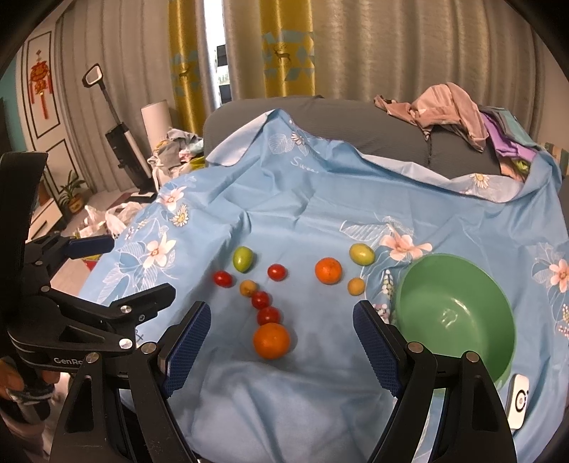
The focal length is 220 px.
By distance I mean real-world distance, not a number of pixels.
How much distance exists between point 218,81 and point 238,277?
3.633 ft

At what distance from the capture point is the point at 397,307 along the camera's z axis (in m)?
0.212

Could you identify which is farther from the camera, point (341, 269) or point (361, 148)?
point (361, 148)

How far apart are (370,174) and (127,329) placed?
0.642 m

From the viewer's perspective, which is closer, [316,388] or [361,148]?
[316,388]

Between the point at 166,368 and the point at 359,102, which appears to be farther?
the point at 359,102

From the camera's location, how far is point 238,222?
413mm

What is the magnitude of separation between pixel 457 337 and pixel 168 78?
1606 mm

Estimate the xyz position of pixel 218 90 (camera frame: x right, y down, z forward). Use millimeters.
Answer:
(-347, -825, 933)

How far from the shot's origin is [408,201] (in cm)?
47.7

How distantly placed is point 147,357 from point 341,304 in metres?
0.283

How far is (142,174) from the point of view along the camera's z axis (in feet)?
3.883

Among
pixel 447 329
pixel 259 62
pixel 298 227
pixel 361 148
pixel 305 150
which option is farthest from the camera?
pixel 259 62

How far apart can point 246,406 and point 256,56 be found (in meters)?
1.240

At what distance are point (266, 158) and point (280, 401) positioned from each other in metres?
0.583

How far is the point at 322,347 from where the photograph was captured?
0.260 m

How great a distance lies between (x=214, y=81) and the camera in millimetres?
859

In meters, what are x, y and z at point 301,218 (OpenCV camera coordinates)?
(0.033, -0.049, 0.410)

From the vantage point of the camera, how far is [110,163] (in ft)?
4.463

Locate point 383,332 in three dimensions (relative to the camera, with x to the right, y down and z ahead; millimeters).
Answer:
(43, 37, 82)

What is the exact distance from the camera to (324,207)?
1.523ft

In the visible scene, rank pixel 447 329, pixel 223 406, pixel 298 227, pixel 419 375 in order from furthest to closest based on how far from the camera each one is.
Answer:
pixel 298 227 → pixel 447 329 → pixel 223 406 → pixel 419 375

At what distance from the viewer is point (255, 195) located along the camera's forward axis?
525 mm
